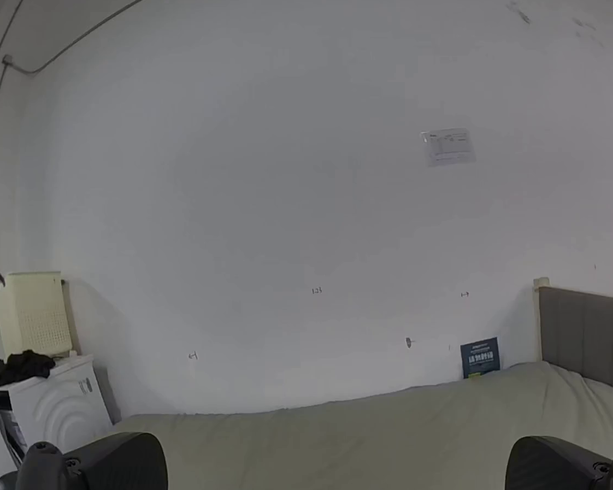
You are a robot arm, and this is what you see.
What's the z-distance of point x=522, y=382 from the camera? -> 83.5 cm
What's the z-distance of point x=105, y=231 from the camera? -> 148.0 cm
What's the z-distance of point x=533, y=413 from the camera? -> 63.3 cm
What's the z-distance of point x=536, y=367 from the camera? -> 90.6 cm
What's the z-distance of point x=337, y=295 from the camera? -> 125.3 cm
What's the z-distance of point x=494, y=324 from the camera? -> 113.2 cm
